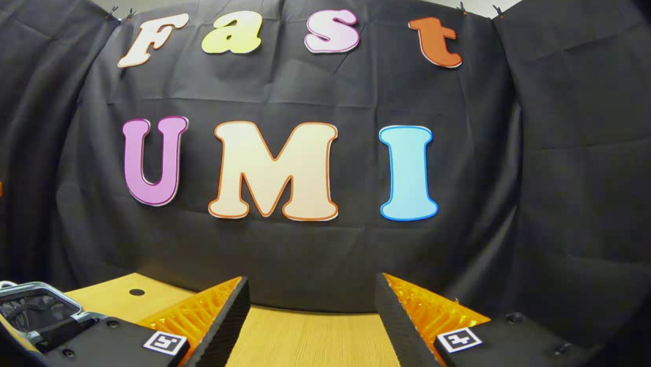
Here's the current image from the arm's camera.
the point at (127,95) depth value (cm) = 65
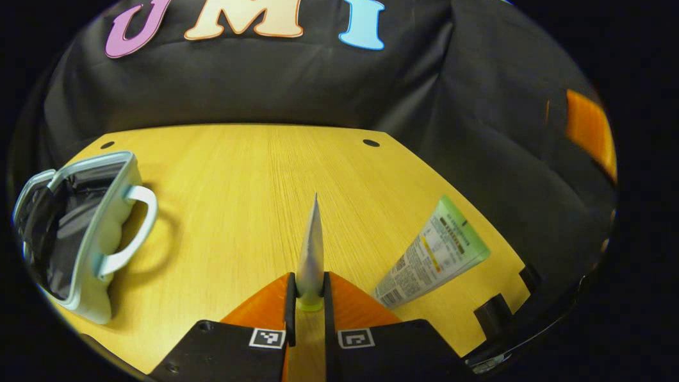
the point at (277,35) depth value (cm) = 41
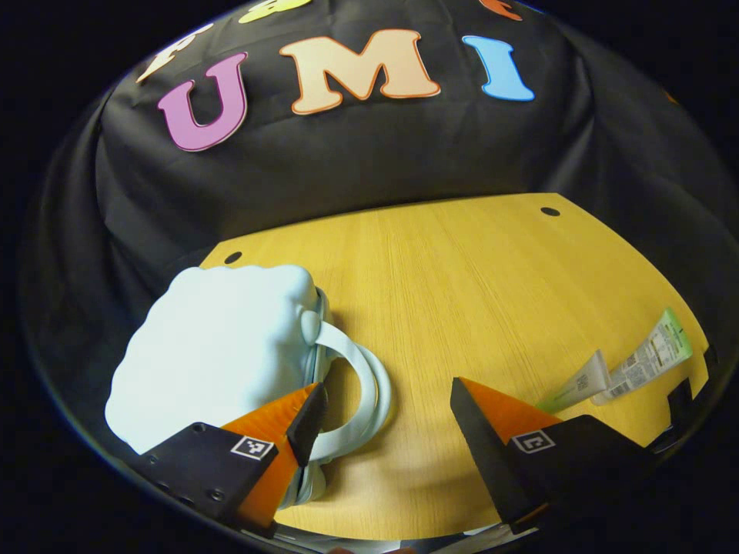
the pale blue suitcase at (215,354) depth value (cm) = 15
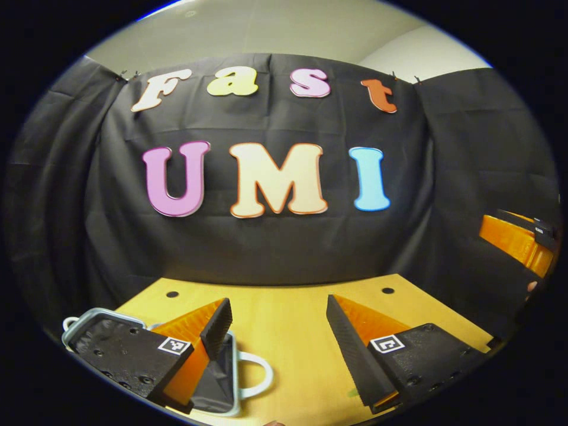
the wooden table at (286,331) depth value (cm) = 42
